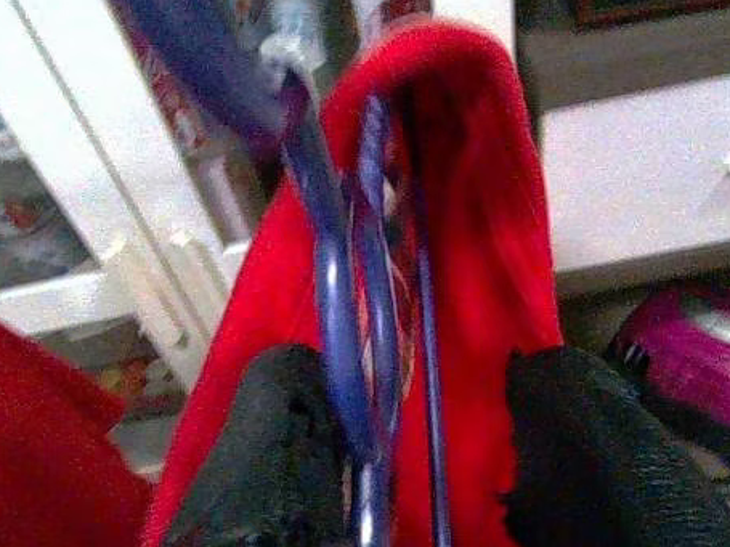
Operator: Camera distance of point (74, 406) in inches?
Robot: 16.2 inches
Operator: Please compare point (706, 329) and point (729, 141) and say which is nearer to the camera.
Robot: point (729, 141)
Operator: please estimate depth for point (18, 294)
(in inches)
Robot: 28.1 inches
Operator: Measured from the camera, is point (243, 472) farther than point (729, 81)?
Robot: no
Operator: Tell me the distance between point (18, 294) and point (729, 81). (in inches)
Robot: 29.3 inches
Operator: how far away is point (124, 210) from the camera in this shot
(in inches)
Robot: 25.0 inches
